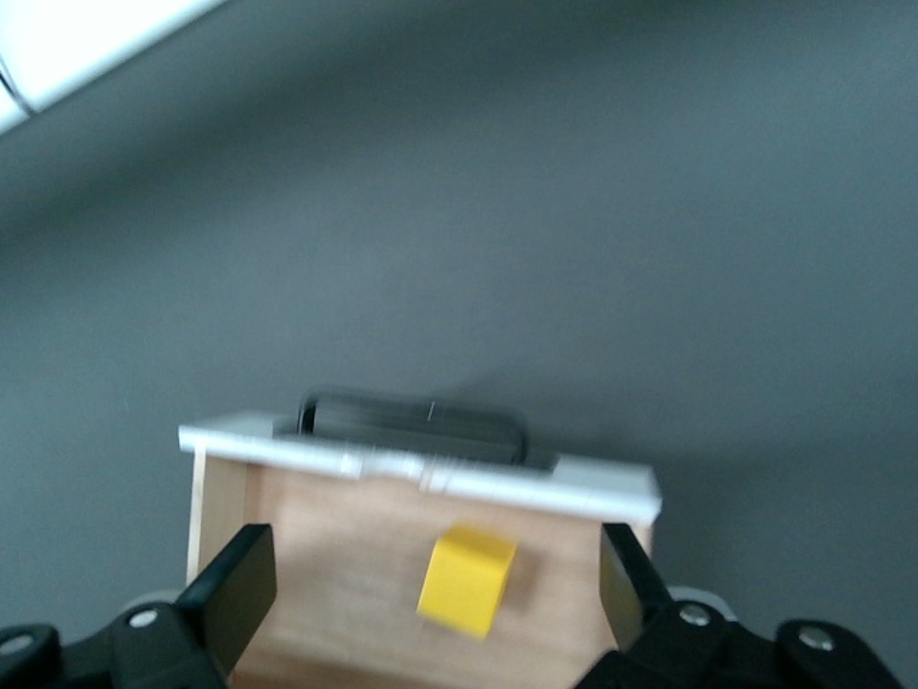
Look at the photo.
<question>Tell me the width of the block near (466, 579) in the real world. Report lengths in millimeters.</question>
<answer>54</answer>
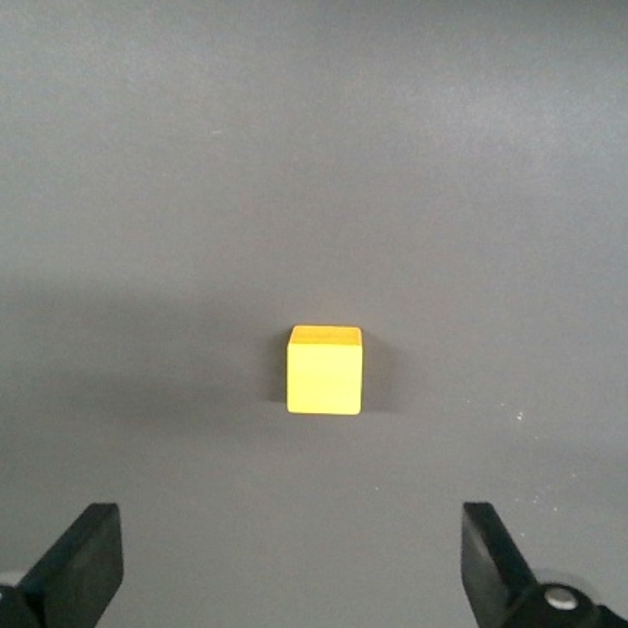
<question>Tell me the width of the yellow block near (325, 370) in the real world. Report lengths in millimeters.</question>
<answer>54</answer>
